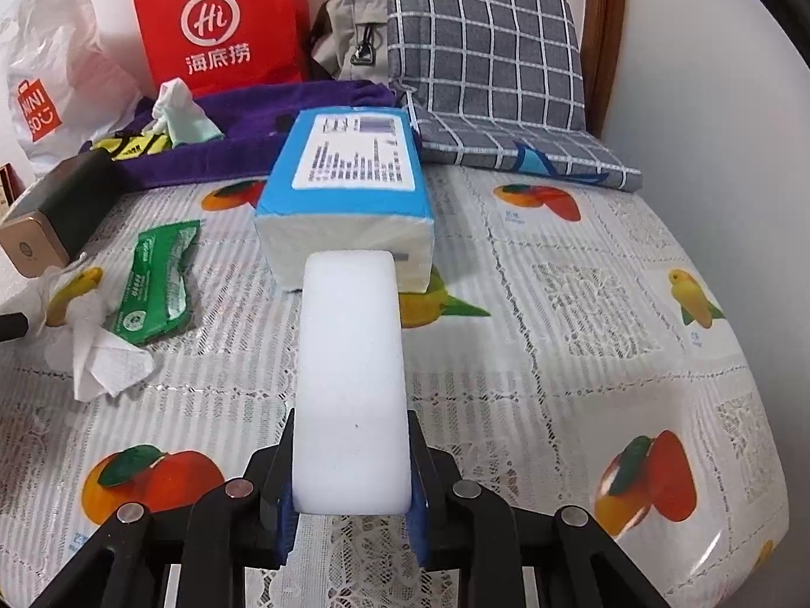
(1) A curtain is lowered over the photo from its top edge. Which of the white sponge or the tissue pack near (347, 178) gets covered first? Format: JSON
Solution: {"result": "the tissue pack"}
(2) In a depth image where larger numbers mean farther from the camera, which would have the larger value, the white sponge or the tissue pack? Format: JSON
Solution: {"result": "the tissue pack"}
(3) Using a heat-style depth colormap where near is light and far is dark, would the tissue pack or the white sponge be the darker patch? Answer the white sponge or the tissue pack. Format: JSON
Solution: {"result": "the tissue pack"}
